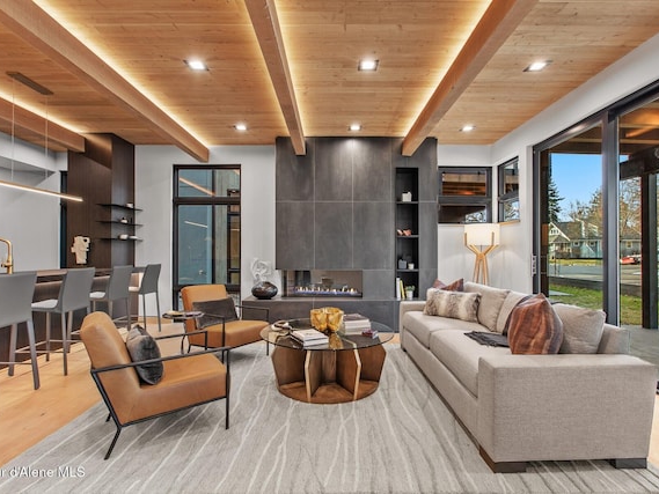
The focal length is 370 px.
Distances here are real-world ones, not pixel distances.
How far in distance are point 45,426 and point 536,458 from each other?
3072 millimetres

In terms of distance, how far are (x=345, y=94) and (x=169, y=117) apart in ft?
7.65

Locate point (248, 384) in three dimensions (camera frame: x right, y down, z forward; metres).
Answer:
(-0.70, 1.19, 3.18)

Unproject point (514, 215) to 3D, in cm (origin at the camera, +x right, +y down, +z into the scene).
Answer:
(275, -46, 539)

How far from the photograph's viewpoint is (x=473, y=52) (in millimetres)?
2765

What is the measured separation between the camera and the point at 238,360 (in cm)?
390

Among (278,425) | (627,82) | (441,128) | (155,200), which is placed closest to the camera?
(278,425)

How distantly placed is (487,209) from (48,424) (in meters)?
6.04

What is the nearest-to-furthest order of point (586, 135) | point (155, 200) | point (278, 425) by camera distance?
point (278, 425)
point (586, 135)
point (155, 200)

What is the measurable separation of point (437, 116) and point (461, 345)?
2.48 m

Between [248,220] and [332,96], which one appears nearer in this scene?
[332,96]

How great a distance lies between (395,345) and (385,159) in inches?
108

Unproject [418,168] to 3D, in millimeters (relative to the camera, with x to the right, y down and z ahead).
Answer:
(1372, -1209, 5609)

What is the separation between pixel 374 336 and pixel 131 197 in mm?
4997

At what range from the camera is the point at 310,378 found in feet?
9.34

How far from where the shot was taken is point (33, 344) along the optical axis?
320 centimetres

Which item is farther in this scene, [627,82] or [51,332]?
[51,332]

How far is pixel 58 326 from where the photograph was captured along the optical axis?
442cm

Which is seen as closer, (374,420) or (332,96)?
(374,420)

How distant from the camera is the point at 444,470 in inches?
76.2

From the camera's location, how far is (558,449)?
192 cm

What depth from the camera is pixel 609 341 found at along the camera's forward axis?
213 centimetres

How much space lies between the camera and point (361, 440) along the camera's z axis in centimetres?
224
